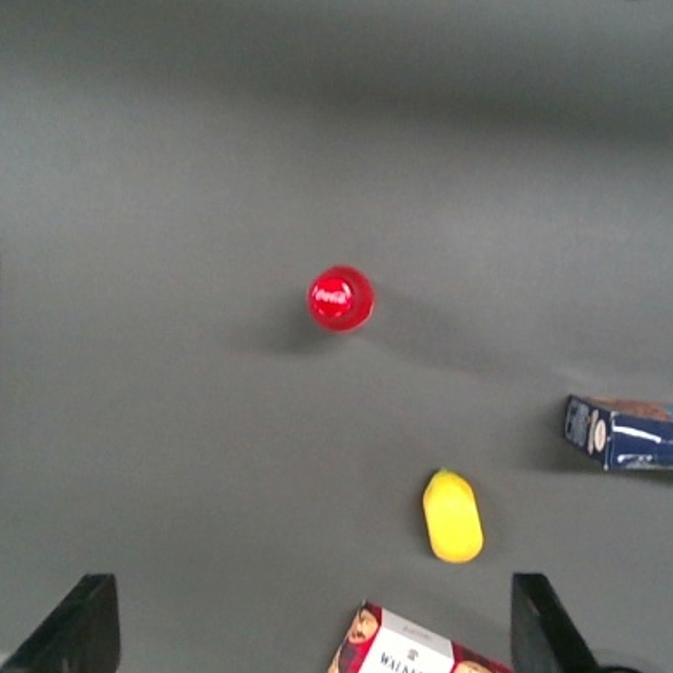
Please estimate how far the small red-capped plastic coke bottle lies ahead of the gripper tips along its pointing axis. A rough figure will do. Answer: Approx. 355 mm.
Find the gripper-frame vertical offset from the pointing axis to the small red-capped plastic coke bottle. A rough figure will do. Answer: A correction of 51 mm up.
